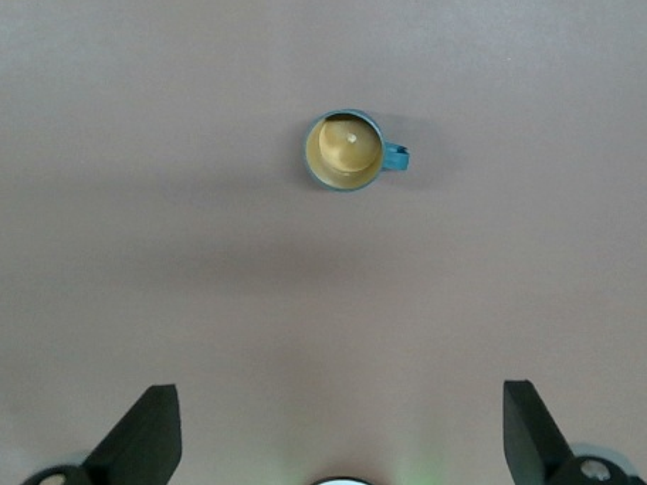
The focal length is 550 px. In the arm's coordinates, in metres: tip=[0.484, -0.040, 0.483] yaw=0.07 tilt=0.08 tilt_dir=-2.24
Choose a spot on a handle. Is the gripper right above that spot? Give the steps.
Handle: pixel (395, 153)
Going straight down, the gripper lands at: (388, 169)
Error right in the image ≈ 0.009 m
Error up in the image ≈ 0.025 m
Image right, in the arm's axes = (cos(yaw), sin(yaw)) = (cos(0.07), sin(0.07)) = (0.998, 0.070)
Image up, in the arm's axes = (-sin(yaw), cos(yaw)) = (-0.070, 0.998)
Move = error right * image right + error up * image up = 0.009 * (0.998, 0.070) + 0.025 * (-0.070, 0.998) = (0.007, 0.026) m
Target = tip + move = (0.484, -0.040) + (0.007, 0.026) = (0.491, -0.014) m
Length of the move = sqrt(0.007^2 + 0.026^2) = 0.027 m
Lined up (within 0.02 m)? 0.027 >= 0.02, so no
